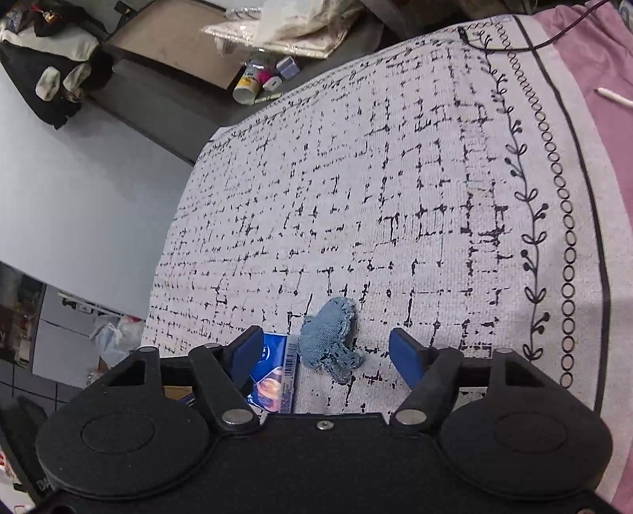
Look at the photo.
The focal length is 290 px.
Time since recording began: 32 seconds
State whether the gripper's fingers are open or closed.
The gripper's fingers are open.
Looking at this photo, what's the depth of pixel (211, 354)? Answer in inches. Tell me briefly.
3.5 in from the camera.
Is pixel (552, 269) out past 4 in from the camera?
Yes
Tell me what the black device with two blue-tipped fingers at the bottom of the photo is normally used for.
Gripping and picking up objects
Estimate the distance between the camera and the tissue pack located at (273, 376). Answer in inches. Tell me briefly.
It's 9.0 in away.
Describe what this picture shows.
A black gripper with blue fingertips faces a small blue knitted or crocheted item and a blue and white pack on a white cloth with black patterns, with a cluttered room in the background.
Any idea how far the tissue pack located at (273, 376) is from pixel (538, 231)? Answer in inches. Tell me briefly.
It comes to 8.9 in.
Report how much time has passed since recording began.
32 seconds
